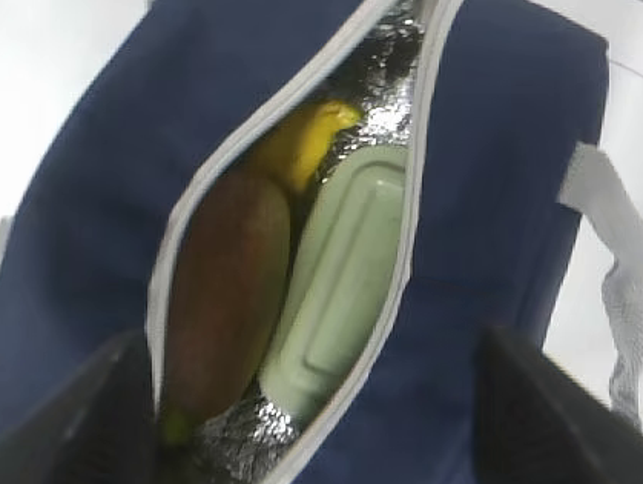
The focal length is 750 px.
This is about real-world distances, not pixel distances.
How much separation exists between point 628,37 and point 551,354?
18.8 cm

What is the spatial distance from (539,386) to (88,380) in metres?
0.059

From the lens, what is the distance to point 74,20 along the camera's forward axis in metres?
0.474

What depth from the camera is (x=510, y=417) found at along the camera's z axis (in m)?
0.100

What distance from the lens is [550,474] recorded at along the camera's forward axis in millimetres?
88

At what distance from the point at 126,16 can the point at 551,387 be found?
0.435m

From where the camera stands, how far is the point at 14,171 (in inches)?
18.12

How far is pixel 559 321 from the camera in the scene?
1.349 ft

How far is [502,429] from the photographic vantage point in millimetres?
104

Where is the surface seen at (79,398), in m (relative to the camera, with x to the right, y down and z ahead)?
(-0.030, 0.020, 0.095)

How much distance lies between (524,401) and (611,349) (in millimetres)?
337

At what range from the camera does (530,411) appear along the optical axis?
0.094 m

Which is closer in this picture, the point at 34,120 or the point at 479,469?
the point at 479,469

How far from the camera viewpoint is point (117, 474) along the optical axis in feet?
0.329

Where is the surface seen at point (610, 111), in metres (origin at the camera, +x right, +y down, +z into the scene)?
(0.164, -0.074, 0.430)
